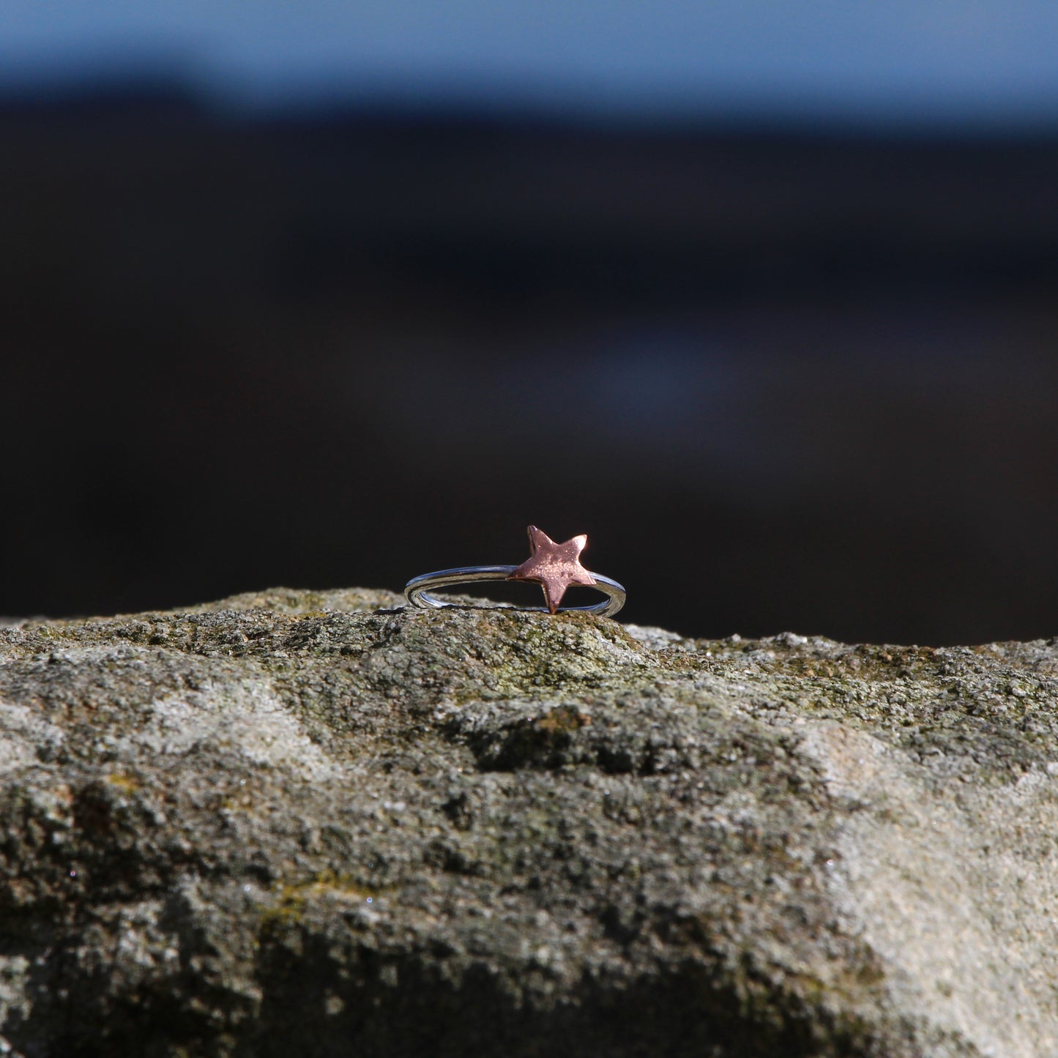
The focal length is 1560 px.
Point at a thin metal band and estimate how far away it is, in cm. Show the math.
Position in the image: (501, 572)
Edge pixels: (404, 585), (622, 598)
Size in the image = sqrt((622 - 404)**2 + (598 - 585)**2) = 218 px
True size ~ 1.9 cm
Distance = focal length * true size / size in the image = 1560 * 1.9 / 218 = 13.6 cm
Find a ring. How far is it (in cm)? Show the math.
Position in the image: (531, 570)
Edge pixels: (404, 585), (616, 581)
Size in the image = sqrt((616 - 404)**2 + (585 - 581)**2) = 212 px
True size ~ 1.9 cm
Distance = focal length * true size / size in the image = 1560 * 1.9 / 212 = 14.0 cm
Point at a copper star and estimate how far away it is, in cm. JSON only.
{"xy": [553, 566], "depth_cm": 13.6}
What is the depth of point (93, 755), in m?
0.102
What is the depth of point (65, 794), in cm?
10.0
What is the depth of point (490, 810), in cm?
10.0
